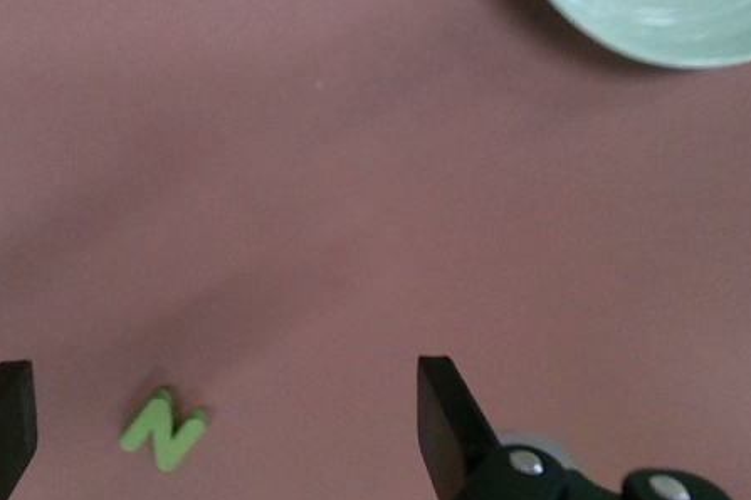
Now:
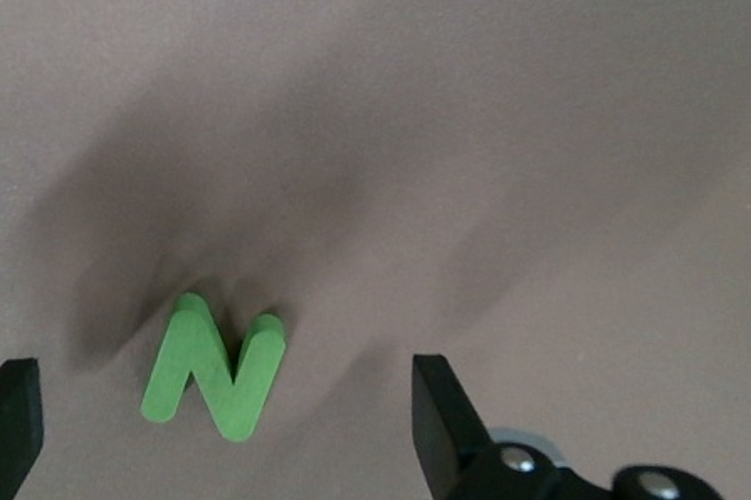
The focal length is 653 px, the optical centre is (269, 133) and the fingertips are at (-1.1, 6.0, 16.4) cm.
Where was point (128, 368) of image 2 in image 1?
[118, 417]
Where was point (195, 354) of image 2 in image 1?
[157, 421]
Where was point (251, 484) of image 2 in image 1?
[163, 495]
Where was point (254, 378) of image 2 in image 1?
[183, 441]
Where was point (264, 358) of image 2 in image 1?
[191, 432]
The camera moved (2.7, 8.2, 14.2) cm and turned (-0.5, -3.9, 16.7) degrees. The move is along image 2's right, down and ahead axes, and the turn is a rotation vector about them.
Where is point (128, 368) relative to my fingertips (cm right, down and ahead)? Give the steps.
In image 1: (118, 417)
Lens distortion: small
With the camera's turn undone = (118, 417) rotated by (0.5, 3.9, -16.7) degrees = (250, 432)
Parallax in x = 250 - 128 = 122 px
Pixels from centre = 250 - 269 = -19 px
Depth = (focal length · move right - pixels from centre · move ahead) / parallax = (653 · 2.7 - (-19) · 14.2) / 122 = (1763.1 - (-269.8)) / 122 = 2032.9 / 122 = 16.7 cm
Right of the camera = (x - centre x) · depth / focal length = (128 - 269) · 16.7 / 653 = -3.6 cm
Down from the camera = (y - centre y) · depth / focal length = (368 - 133) · 16.7 / 653 = 6.0 cm
From the fingertips = (right, down, depth) - fingertips = (-3.6, 6.0, 16.7) - (-1.1, 6.0, 16.4) = (-2.5, 0.0, 0.3) cm
Between the fingers? maybe
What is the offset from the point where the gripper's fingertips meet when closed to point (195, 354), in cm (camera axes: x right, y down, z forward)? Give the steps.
In image 1: (157, 421)
Lens distortion: small
With the camera's turn undone = (157, 421) rotated by (0.5, 3.9, -16.7) degrees = (288, 426)
Parallax in x = 288 - 195 = 93 px
Pixels from centre = 288 - 269 = 19 px
Depth = (focal length · move right - pixels from centre · move ahead) / parallax = (653 · 2.7 - 19 · 14.2) / 93 = (1763.1 - 269.8) / 93 = 1493.3 / 93 = 16.1 cm
Right of the camera = (x - centre x) · depth / focal length = (195 - 269) · 16.1 / 653 = -1.8 cm
Down from the camera = (y - centre y) · depth / focal length = (354 - 133) · 16.1 / 653 = 5.4 cm
From the fingertips = (right, down, depth) - fingertips = (-1.8, 5.4, 16.1) - (-1.1, 6.0, 16.4) = (-0.7, -0.6, -0.3) cm
Between the fingers? yes
